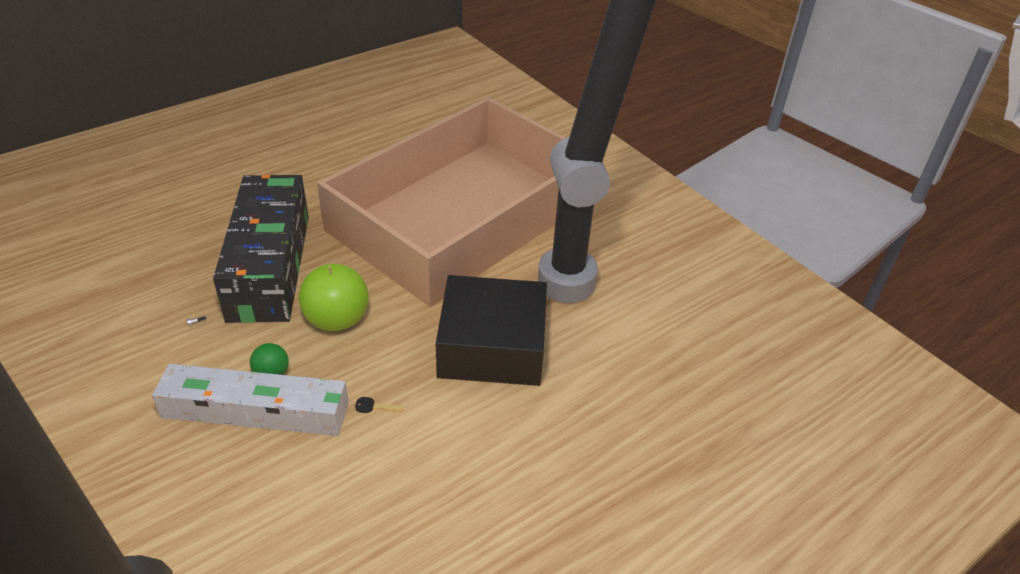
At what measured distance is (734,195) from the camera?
1830mm

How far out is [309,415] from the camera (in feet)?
2.665

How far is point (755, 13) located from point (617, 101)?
2.855 m

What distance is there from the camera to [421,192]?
1130 mm

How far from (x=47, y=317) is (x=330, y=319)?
0.328m

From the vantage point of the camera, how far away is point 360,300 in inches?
35.77

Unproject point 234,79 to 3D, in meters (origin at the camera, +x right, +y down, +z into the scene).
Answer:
(-0.434, -0.327, 1.308)

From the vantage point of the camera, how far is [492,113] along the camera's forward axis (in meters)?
1.182

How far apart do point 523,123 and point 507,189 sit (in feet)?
0.311

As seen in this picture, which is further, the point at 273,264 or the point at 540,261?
the point at 540,261

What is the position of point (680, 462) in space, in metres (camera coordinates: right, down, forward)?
(0.169, 0.174, 0.824)

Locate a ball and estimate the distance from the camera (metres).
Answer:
[269, 359], 0.855 metres

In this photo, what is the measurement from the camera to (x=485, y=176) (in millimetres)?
1164

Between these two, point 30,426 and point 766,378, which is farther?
point 766,378

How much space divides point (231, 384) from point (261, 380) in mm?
30

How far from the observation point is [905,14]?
1.683 metres

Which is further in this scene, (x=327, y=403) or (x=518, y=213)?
(x=518, y=213)

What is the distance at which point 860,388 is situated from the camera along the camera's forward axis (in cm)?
90.5
